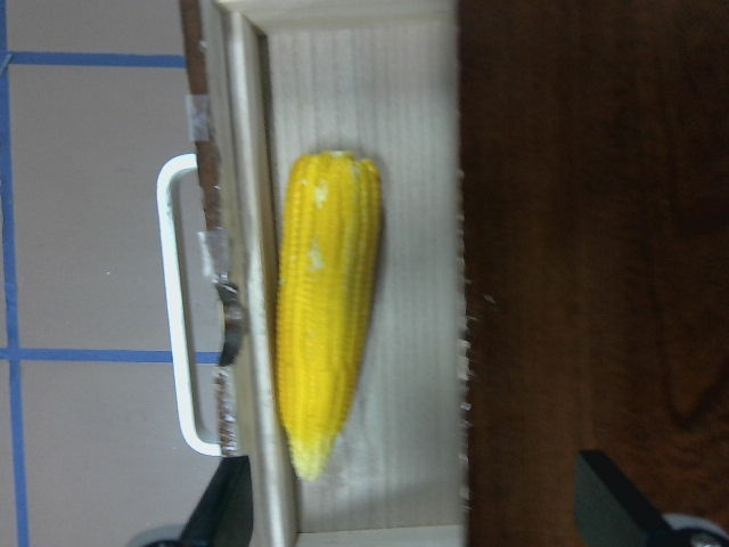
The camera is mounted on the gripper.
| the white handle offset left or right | left 160 millimetres |
